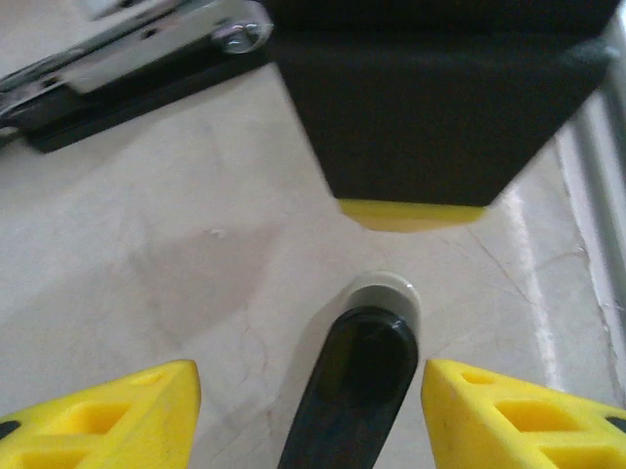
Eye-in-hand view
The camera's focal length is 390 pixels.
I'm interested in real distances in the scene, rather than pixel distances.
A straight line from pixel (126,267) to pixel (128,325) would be 0.030 meters long.
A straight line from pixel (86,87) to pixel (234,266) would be 0.112 meters long.
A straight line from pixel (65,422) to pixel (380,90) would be 0.081 meters long.
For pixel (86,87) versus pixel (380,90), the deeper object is pixel (86,87).
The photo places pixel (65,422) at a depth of 0.066 meters.
